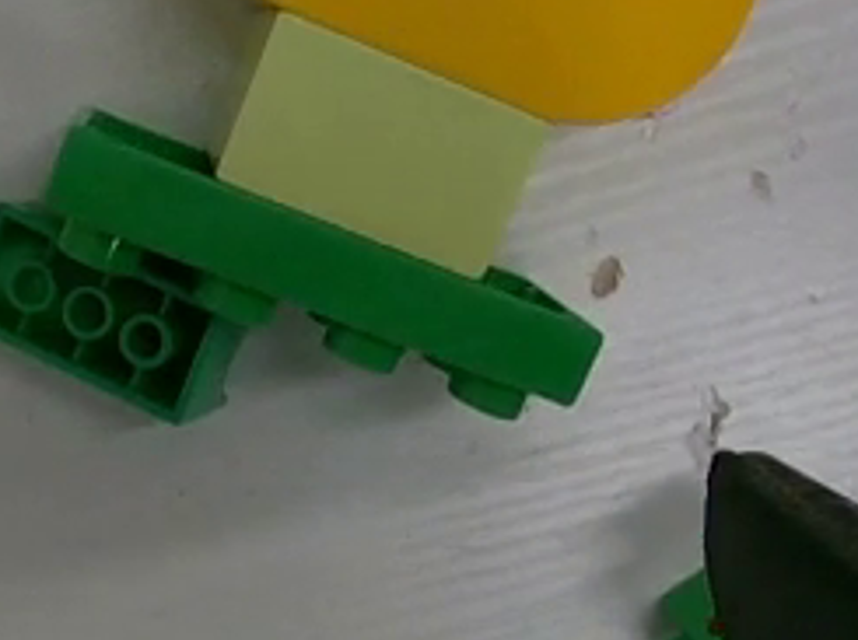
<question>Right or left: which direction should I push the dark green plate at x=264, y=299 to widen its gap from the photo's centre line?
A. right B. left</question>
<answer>B</answer>
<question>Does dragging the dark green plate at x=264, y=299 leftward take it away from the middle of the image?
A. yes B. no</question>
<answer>A</answer>
